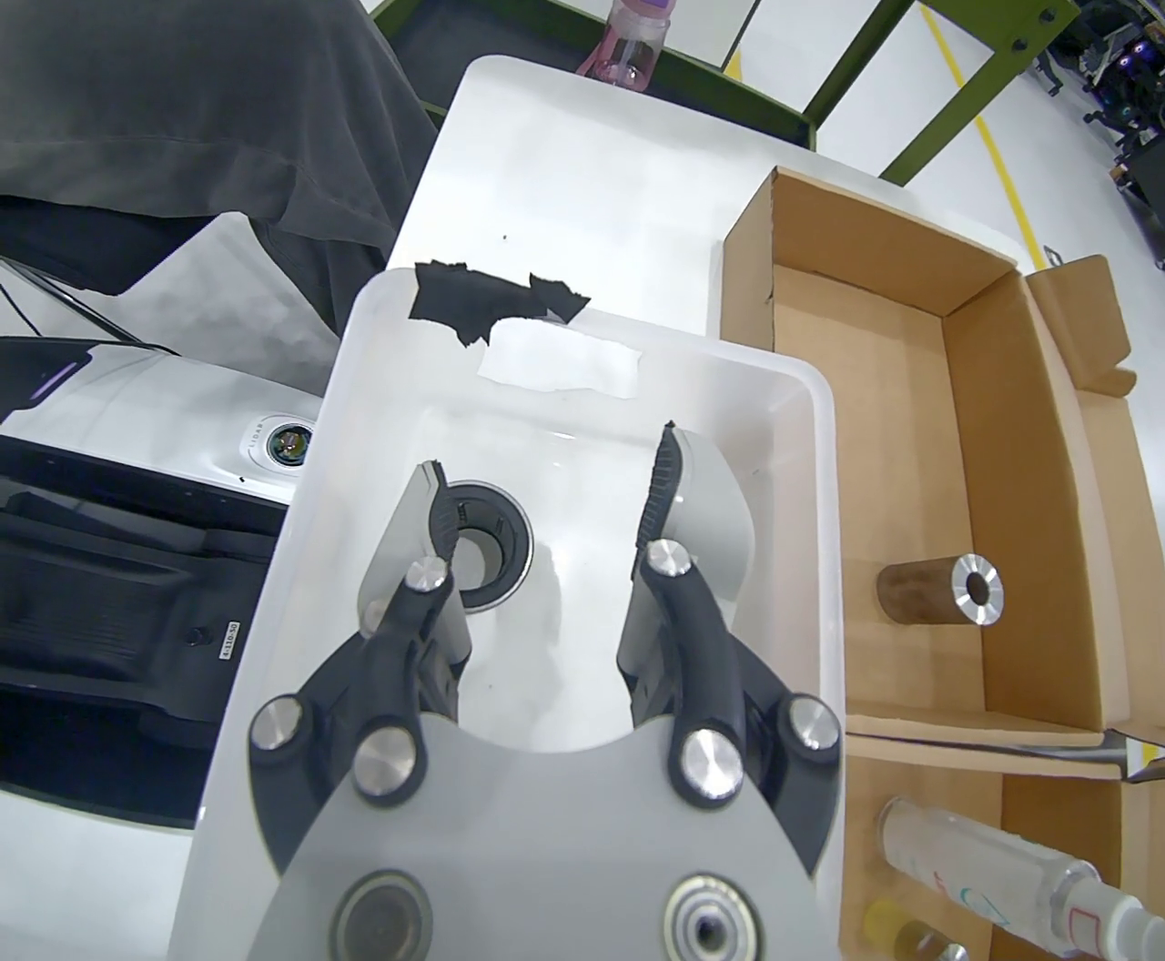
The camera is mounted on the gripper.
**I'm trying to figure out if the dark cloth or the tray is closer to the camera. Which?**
tray

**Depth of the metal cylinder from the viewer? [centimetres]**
23.1

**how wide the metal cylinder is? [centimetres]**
3.7

